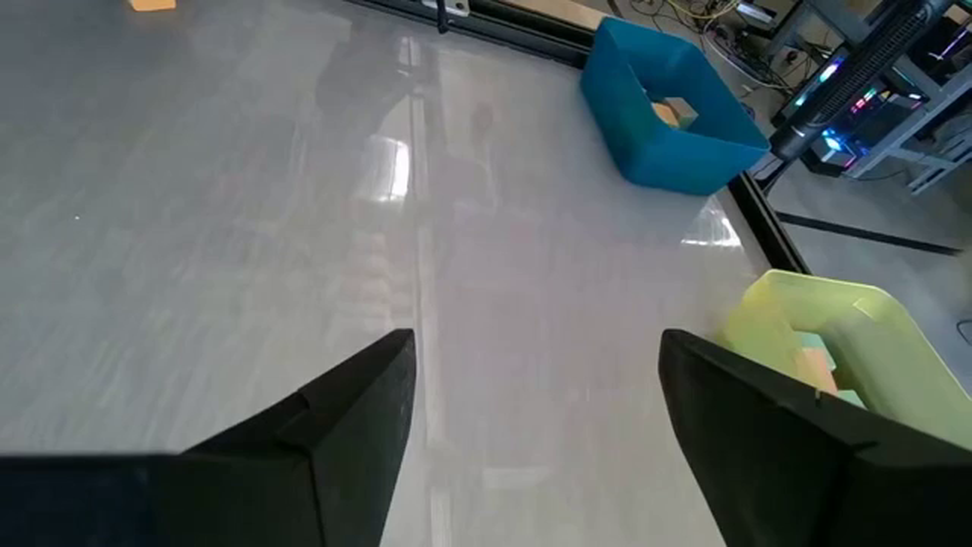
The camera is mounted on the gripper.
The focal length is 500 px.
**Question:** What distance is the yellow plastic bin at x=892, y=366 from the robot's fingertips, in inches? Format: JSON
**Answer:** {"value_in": 14.4}

